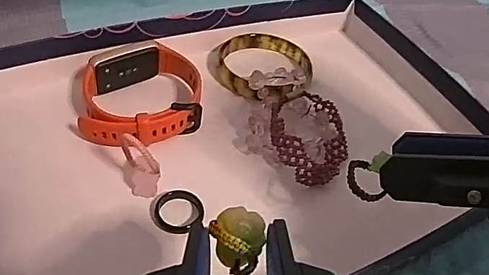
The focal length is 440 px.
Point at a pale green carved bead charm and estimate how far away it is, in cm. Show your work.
Position in the image: (240, 231)
Edges: (218, 214), (257, 259)
Size in pixels = sqrt((257 - 218)^2 + (259 - 214)^2) = 60 px
True size ≈ 1.7 cm
Distance = focal length * true size / size in pixels = 440 * 1.7 / 60 = 12.5 cm
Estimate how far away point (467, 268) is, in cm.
18.9
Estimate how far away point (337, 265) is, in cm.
18.6
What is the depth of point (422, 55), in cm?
27.3
